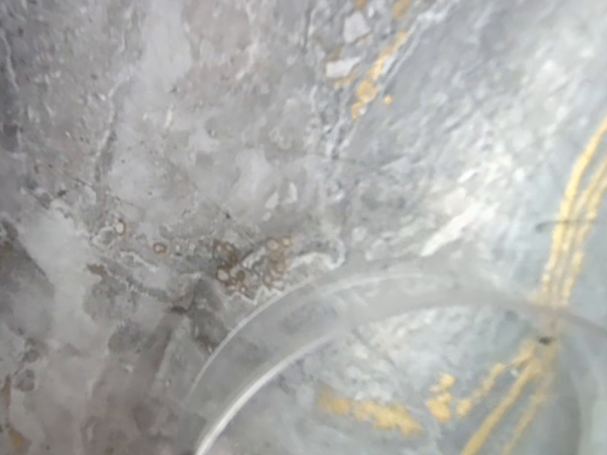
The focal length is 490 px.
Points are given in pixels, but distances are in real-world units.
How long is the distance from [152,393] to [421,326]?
6.1 centimetres

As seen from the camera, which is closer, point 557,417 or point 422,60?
point 422,60

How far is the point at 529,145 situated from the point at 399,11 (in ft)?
0.114

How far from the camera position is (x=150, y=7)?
9.0 cm

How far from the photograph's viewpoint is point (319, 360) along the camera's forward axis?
113 mm

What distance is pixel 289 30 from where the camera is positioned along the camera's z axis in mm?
95

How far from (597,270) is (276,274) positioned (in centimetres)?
6.2

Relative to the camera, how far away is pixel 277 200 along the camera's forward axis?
0.103m

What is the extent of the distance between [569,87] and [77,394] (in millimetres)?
118

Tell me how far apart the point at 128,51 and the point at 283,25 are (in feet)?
0.102

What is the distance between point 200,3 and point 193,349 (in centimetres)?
6.9

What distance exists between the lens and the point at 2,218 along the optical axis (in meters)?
0.096

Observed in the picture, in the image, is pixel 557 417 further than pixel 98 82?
Yes

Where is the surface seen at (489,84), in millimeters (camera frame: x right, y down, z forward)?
(33, -25, 103)

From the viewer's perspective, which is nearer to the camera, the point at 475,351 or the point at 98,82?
the point at 98,82

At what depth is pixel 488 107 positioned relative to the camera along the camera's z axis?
0.341ft

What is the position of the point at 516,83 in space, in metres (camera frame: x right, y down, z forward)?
(0.038, -0.025, 0.104)

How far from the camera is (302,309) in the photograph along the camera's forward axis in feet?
0.359

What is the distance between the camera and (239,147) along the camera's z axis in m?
0.099

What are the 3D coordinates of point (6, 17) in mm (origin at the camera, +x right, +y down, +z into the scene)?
(-60, -40, 86)

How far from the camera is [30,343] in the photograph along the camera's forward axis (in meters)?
0.103
